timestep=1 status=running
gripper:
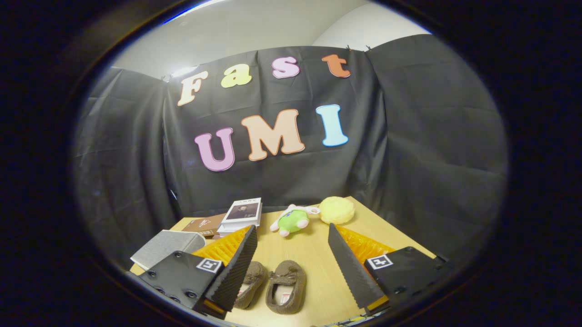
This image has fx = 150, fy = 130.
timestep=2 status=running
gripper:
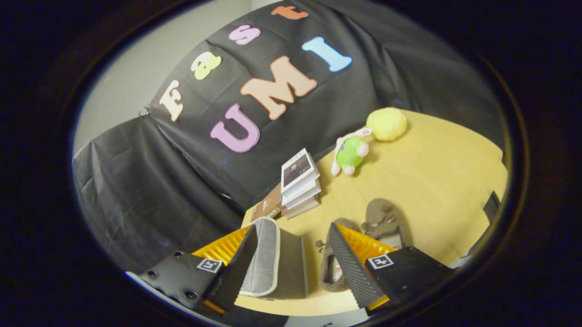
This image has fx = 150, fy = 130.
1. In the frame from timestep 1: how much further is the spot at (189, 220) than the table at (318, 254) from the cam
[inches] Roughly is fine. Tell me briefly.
By about 15 inches.
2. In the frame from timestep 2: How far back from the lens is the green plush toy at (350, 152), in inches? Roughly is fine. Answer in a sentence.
It's roughly 19 inches from the lens.
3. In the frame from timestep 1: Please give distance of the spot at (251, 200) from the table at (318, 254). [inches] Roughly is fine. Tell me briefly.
About 20 inches.
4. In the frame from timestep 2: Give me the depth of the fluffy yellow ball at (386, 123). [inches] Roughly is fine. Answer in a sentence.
The fluffy yellow ball at (386, 123) sits about 18 inches away.
